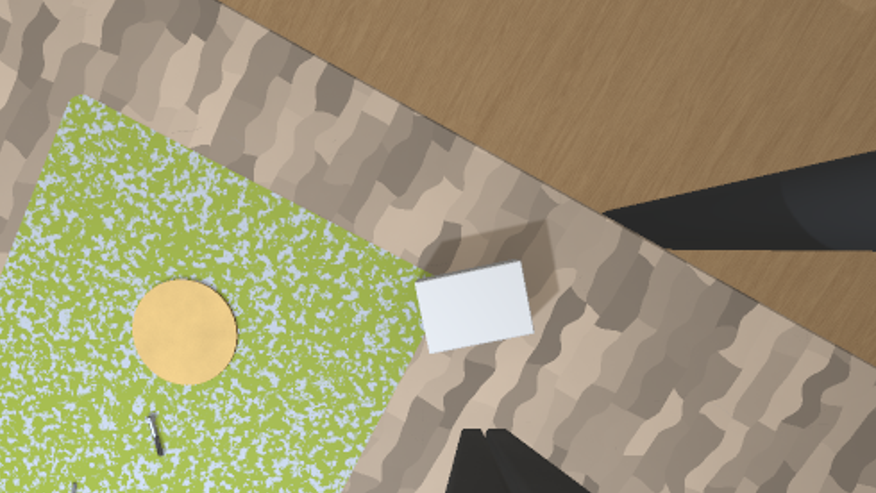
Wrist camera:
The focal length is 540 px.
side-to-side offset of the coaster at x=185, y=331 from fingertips 221 millimeters left.
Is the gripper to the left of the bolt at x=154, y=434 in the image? Nope.
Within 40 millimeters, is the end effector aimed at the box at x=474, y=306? Yep.
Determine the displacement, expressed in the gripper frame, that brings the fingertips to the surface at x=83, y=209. 304 millimeters left, 89 millimeters up, 308 millimeters forward.
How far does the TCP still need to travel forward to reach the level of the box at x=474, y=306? 254 millimeters.
